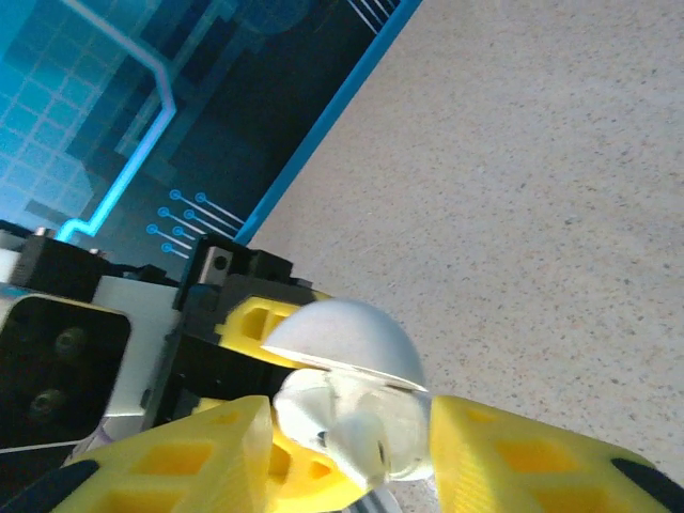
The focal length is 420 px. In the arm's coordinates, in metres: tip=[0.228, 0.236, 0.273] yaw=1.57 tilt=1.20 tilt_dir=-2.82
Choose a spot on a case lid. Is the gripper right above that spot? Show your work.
Case lid: at (342, 333)
Going straight down, the gripper lands at: (366, 421)
Error right in the image ≈ 0.002 m
Error up in the image ≈ 0.017 m
Image right, in the arm's axes = (cos(yaw), sin(yaw)) = (cos(1.57), sin(1.57)) = (0.001, 1.000)
Image up, in the arm's axes = (-sin(yaw), cos(yaw)) = (-1.000, 0.001)
Move = error right × image right + error up × image up = 0.002 × (0.001, 1.000) + 0.017 × (-1.000, 0.001) = (-0.017, 0.002) m
New position = tip + move = (0.228, 0.236) + (-0.017, 0.002) = (0.211, 0.238) m
Distance to move = √((-0.017)² + 0.002²) = 0.017 m
Lined up (within 0.02 m)? 0.017 < 0.02, so yes
